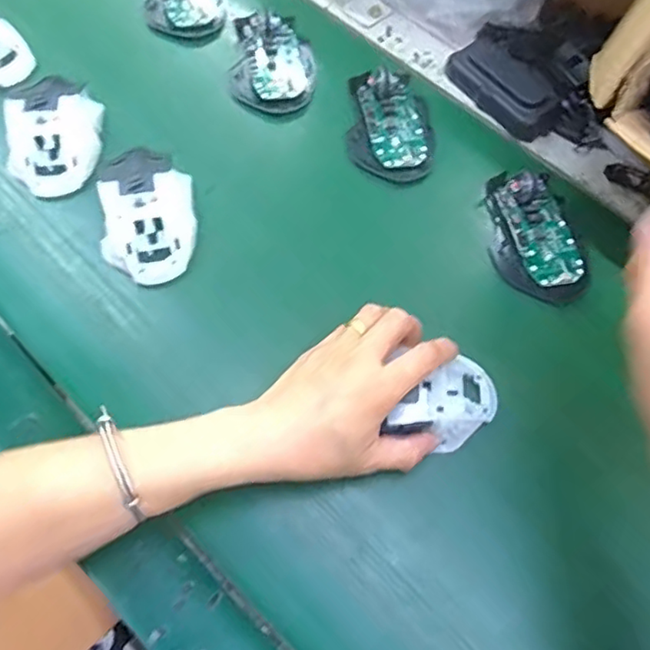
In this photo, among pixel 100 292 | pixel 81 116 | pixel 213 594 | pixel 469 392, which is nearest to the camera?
pixel 213 594

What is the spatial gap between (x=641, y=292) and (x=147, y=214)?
1.068ft

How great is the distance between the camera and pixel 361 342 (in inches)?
14.87

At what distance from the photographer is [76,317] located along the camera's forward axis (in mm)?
434

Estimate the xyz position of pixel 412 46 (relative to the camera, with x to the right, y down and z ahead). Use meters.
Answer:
(0.084, -0.265, 0.570)

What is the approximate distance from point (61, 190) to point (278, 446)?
0.281m

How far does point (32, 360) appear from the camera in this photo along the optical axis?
1.390 feet

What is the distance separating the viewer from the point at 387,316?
38.6 cm

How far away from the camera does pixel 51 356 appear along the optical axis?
0.424 m

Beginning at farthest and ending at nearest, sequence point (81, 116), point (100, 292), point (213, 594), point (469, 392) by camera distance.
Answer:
1. point (81, 116)
2. point (100, 292)
3. point (469, 392)
4. point (213, 594)

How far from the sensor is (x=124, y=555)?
1.213ft

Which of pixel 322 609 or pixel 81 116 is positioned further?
pixel 81 116

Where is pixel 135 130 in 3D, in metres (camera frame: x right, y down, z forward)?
(-0.158, -0.162, 0.511)

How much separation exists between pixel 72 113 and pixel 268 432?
31.2 centimetres

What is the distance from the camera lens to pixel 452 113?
1.739 ft

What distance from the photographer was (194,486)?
0.351m

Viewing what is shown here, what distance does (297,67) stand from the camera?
1.786 feet

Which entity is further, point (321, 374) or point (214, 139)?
point (214, 139)

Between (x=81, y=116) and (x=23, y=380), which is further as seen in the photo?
(x=81, y=116)

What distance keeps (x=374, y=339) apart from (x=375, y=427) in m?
0.053

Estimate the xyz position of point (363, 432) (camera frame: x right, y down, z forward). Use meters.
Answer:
(0.022, 0.062, 0.358)

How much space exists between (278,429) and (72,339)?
17.1 centimetres
